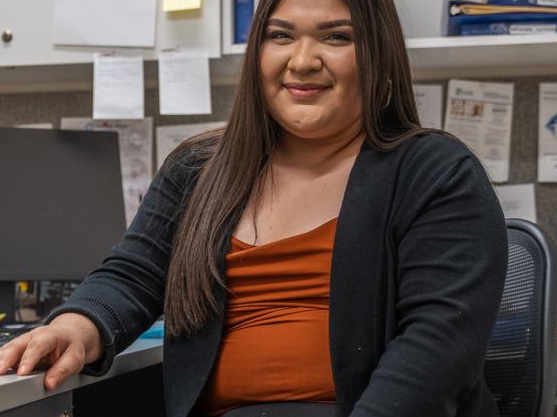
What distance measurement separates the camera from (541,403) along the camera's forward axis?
1.37m

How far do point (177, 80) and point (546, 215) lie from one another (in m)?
0.75

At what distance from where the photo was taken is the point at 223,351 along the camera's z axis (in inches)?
48.5

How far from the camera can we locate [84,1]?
6.42 feet

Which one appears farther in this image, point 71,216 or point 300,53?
point 71,216

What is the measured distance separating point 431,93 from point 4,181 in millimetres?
847

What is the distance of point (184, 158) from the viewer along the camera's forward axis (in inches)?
54.3

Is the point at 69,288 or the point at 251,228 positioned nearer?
the point at 251,228

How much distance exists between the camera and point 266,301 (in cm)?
124

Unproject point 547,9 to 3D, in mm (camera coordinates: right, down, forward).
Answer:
(457, -341, 1970)

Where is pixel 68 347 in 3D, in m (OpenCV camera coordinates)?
(-0.22, 0.15, 1.13)

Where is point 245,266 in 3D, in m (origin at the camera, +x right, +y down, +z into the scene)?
(-0.04, 0.07, 1.25)

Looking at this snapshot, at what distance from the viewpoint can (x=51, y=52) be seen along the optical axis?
6.45ft

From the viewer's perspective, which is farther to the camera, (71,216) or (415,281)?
(71,216)

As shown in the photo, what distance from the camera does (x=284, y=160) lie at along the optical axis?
135 centimetres

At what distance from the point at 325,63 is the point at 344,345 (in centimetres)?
33

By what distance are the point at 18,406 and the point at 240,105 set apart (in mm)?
493

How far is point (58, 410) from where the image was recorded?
3.65 feet

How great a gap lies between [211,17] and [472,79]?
0.54 m

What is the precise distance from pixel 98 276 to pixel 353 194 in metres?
0.32

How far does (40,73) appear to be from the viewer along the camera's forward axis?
209 cm
